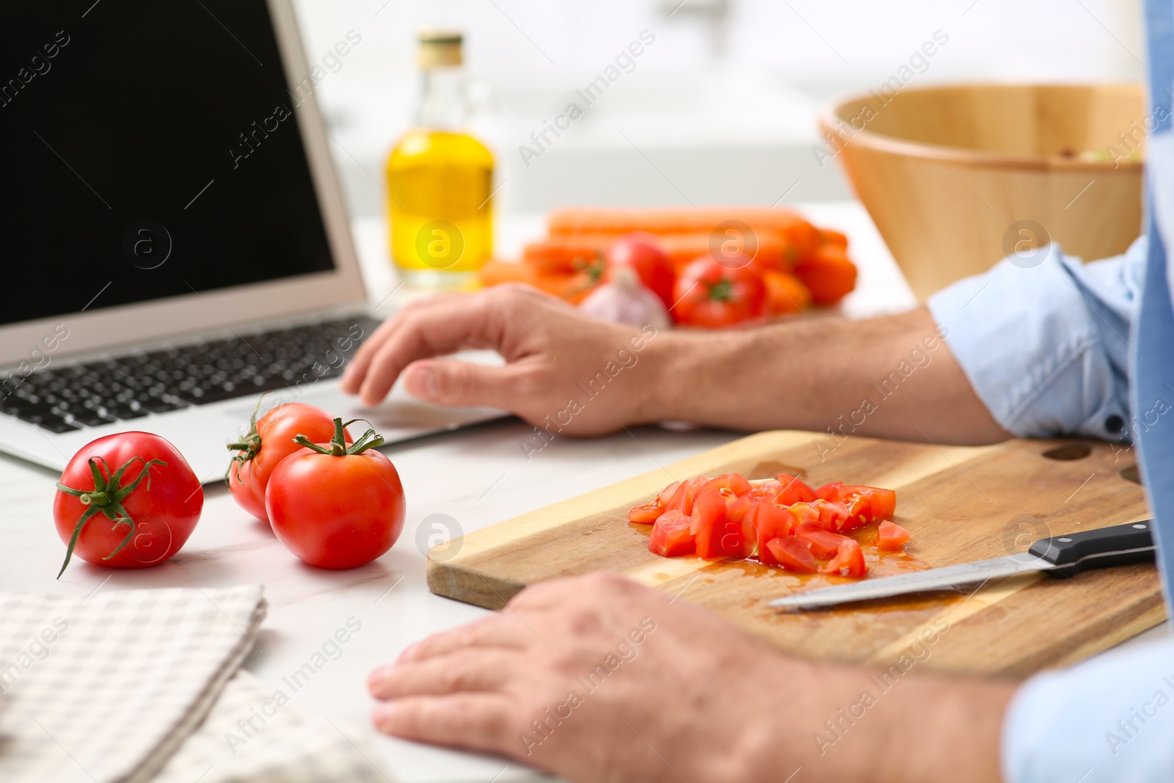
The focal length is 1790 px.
How much does the wooden bowl measure along its longest side? Use feet. Return JSON.
=> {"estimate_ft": 0.8}
Please work out how wide the olive oil bottle is. Use feet. Return JSON.
=> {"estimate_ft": 0.3}
Which is closer to where the photo was taken from, the wooden bowl or the olive oil bottle? Return JSON.
=> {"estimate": "wooden bowl"}
Measure the olive oil bottle for me, longest side. Use feet. Return JSON.
=> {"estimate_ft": 0.7}
How far is the kitchen knife from me, looking through this camera? Use feet. Return JSON.
=> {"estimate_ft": 3.0}
